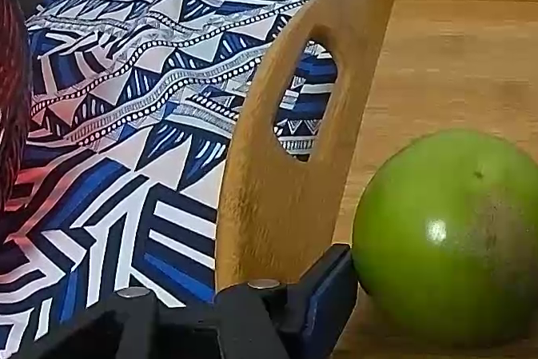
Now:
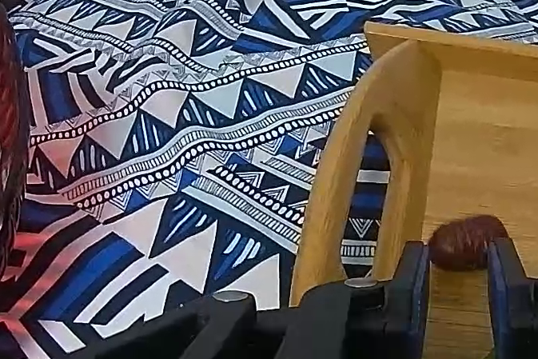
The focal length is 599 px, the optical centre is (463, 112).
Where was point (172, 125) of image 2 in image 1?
[158, 71]
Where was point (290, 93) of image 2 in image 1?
[262, 36]
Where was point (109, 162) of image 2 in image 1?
[106, 109]
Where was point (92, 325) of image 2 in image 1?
[84, 227]
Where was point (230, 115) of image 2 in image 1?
[210, 59]
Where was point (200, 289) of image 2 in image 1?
[174, 187]
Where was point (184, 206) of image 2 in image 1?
[166, 129]
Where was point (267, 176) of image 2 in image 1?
[237, 98]
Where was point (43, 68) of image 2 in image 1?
[54, 53]
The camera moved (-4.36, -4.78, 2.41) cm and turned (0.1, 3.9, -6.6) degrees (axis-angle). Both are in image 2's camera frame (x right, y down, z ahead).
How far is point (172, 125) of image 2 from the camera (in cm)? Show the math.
In image 1: (158, 71)
Lens distortion: too large to triangulate
Depth by eye ~ 26.0 cm
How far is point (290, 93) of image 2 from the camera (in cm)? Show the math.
In image 1: (262, 36)
Lens distortion: too large to triangulate
Depth by eye ~ 29.7 cm
